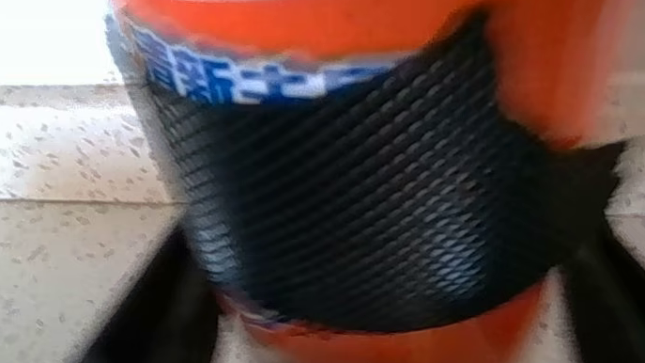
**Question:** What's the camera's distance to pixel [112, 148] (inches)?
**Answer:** Approximately 8.4 inches

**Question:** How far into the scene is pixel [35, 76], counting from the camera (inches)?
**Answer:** Approximately 8.2 inches

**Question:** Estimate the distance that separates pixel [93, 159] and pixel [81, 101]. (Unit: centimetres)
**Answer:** Approximately 2.1 centimetres

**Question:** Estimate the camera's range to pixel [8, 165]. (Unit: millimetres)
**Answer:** Approximately 222 millimetres

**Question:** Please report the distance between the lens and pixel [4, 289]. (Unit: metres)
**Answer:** Approximately 0.203 metres

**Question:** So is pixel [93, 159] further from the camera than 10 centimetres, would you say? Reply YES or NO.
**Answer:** YES

